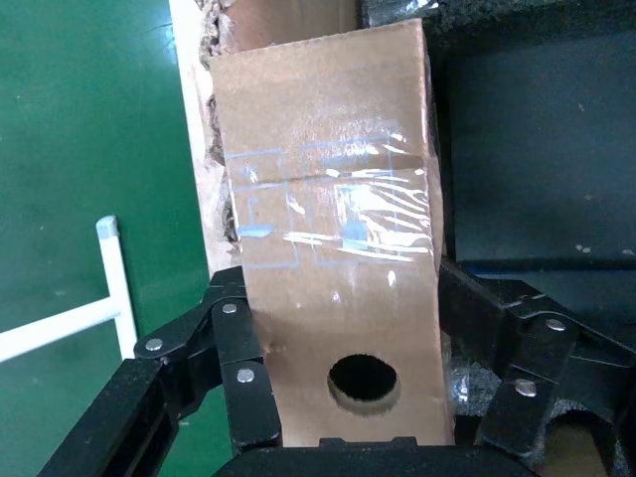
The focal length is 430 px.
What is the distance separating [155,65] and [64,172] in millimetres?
164

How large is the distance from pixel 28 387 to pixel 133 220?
0.975 feet

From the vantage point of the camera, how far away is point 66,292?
49.1cm

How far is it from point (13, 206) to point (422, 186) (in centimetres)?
53.3

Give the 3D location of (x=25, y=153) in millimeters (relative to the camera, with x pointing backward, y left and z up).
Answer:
(-466, 319, 93)

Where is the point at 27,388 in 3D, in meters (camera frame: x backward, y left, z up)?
(-0.543, 0.372, -0.192)

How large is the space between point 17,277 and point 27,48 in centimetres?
26.3

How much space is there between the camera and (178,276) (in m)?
0.432

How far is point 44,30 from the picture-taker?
421 millimetres

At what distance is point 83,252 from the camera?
468mm

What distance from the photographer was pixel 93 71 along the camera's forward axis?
16.19 inches

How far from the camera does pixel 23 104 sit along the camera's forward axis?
45.1cm

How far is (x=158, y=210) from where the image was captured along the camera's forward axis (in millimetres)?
422

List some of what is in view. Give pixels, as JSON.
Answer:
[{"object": "box", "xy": [331, 229]}]

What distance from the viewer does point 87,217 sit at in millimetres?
455
